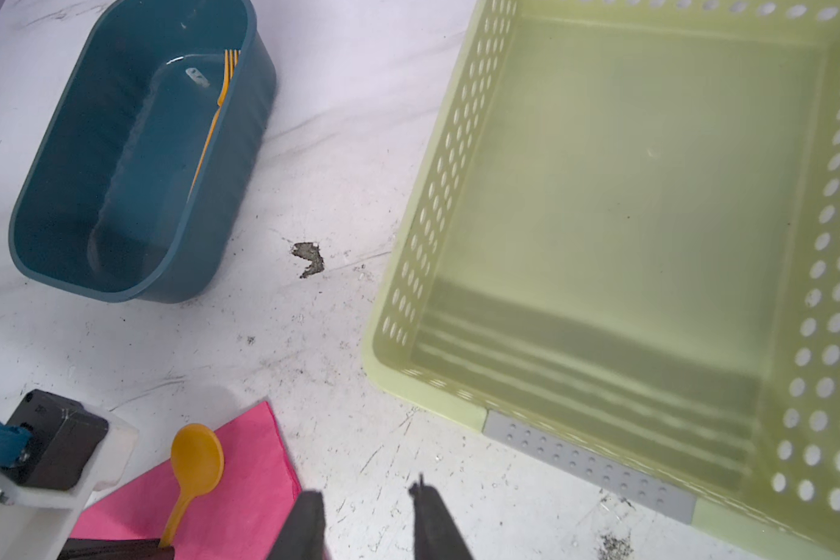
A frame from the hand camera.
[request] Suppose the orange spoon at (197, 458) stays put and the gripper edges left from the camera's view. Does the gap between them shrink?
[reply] yes
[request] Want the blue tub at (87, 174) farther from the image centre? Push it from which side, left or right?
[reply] right
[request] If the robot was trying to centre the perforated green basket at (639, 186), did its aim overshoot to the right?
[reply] no
